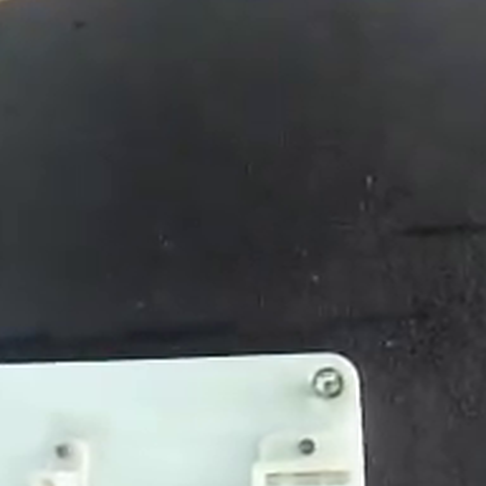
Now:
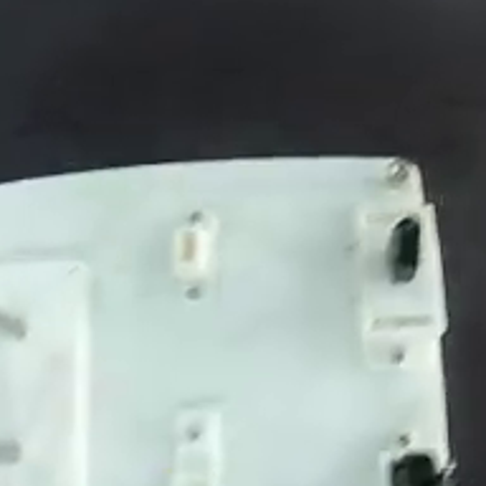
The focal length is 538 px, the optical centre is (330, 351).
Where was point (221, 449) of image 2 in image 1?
out of view
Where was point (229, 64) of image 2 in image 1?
[118, 198]
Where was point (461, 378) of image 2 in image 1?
out of view
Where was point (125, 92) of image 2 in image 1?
out of view
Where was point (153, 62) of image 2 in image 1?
[31, 195]
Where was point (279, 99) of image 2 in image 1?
[177, 254]
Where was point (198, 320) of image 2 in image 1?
out of view
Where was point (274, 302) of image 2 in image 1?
out of view
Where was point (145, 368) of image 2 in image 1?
out of view
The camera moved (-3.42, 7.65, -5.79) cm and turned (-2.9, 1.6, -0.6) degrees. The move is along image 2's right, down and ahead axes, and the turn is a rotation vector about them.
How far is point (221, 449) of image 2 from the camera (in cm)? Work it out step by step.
Match in image 1: out of view, so can't triangulate
Depth ≈ 19.6 cm
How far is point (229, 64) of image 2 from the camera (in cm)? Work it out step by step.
Match in image 1: (118, 198)
Lens distortion: too large to triangulate
Depth ≈ 24.0 cm
